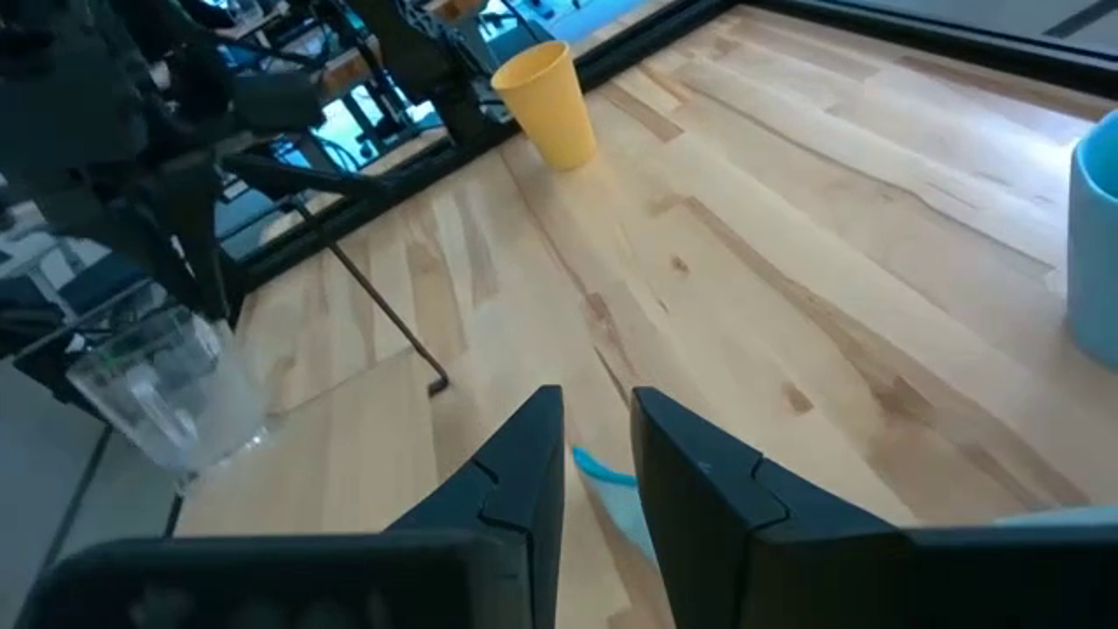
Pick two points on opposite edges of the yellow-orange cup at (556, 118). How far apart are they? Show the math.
Real size: about 12.8 cm
Endpoints: (523, 51), (580, 165)
Apparent size = sqrt((580 - 523)^2 + (165 - 51)^2) = 127 px
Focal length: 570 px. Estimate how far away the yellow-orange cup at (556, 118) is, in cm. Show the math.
Depth = focal length * real size / apparent size = 570 * 12.8 / 127 = 57.4 cm
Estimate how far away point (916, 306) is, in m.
0.320
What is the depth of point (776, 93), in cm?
52.8
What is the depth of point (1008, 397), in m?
0.266
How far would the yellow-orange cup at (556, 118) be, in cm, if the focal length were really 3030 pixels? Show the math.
Depth = focal length * real size / apparent size = 3030 * 12.8 / 127 = 305.4 cm
